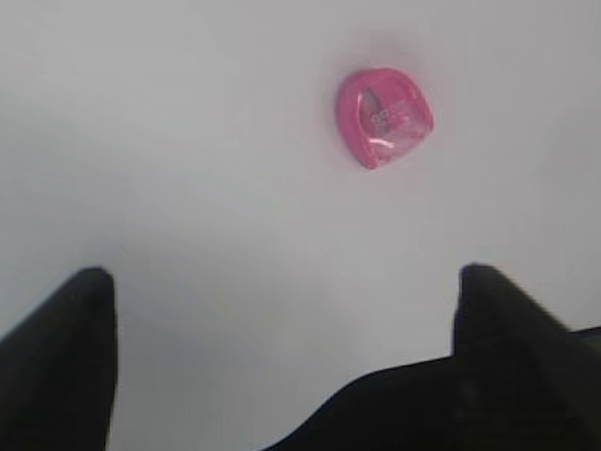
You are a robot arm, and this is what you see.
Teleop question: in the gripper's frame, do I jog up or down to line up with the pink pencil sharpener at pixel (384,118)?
You'd move down.
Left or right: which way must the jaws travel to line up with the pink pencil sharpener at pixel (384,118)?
Right, judging by the image.
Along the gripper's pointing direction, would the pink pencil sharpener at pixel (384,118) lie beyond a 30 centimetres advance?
No
